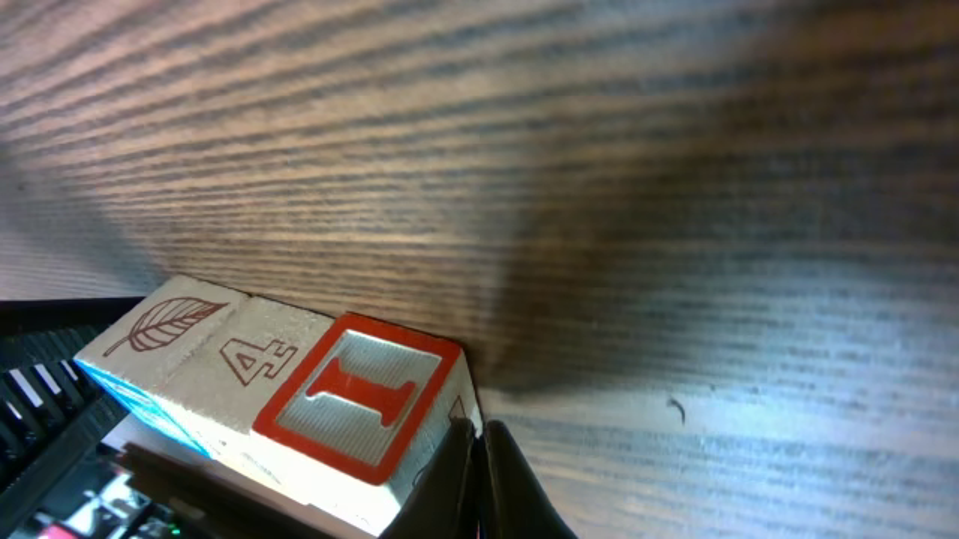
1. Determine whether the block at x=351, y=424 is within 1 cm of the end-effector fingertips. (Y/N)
N
